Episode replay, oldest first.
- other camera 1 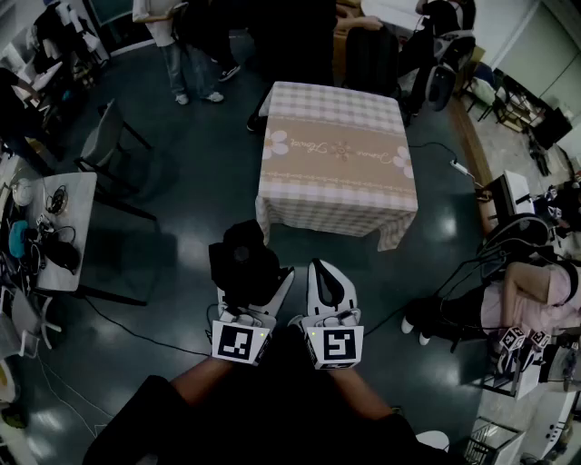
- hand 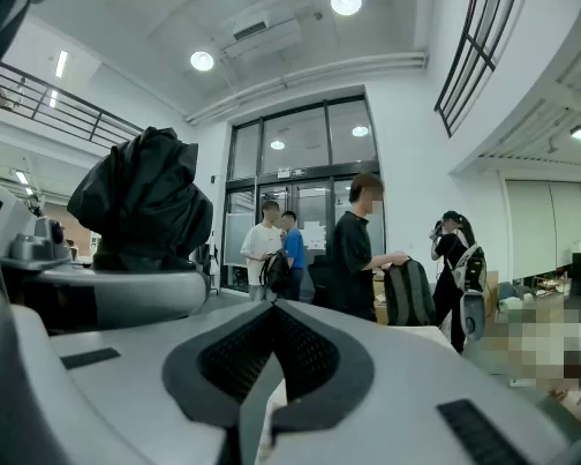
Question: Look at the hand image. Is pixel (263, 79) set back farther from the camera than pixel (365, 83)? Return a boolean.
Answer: True

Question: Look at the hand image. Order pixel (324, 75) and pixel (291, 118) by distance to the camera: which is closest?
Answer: Pixel (324, 75).

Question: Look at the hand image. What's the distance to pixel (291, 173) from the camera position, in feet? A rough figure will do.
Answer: Approx. 11 ft.

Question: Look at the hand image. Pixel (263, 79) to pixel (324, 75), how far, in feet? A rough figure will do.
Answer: Approx. 5 ft.

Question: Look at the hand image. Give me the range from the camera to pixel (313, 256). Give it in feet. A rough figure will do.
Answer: Approx. 11 ft.

